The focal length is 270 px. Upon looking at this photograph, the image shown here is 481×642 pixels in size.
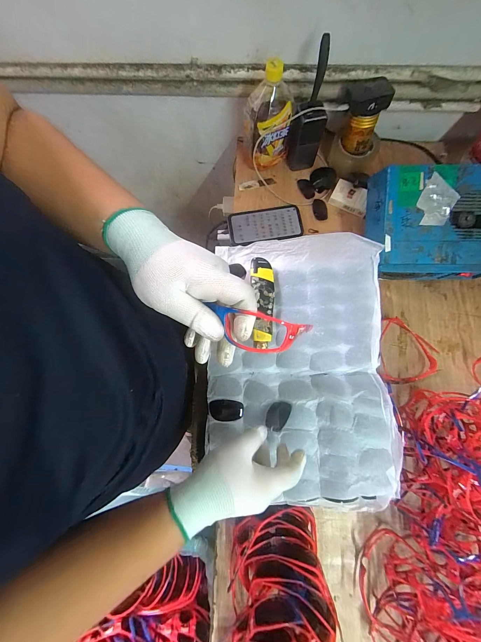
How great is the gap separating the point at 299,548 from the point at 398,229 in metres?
0.573

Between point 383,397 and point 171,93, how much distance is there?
0.716 metres

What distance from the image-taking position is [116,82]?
54.3 cm

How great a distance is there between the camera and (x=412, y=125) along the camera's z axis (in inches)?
25.18

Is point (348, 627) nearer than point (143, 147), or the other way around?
point (348, 627)

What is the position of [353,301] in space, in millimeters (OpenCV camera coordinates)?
(193, -34, 452)

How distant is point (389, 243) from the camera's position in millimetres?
492

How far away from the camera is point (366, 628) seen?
449 mm

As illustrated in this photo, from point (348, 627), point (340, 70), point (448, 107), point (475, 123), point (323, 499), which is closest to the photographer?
point (323, 499)

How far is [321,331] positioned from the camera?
0.442 meters

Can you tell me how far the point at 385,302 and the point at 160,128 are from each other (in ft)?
2.210

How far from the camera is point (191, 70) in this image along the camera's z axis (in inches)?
20.35

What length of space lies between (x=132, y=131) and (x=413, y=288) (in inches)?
30.32

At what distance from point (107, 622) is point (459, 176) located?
110.5 cm

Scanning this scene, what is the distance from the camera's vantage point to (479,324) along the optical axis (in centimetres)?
56.0

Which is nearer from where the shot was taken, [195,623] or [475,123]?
[195,623]

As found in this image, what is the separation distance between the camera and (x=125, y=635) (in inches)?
21.08

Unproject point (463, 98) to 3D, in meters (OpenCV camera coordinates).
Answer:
(0.469, -0.467, 0.558)

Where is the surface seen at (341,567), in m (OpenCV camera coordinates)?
(0.179, 0.440, 0.473)

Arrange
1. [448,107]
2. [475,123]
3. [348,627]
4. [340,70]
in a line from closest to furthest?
[348,627] → [340,70] → [448,107] → [475,123]

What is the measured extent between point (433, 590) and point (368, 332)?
0.402 meters

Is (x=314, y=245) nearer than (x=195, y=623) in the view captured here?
Yes

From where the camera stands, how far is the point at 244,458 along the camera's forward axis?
0.305 m
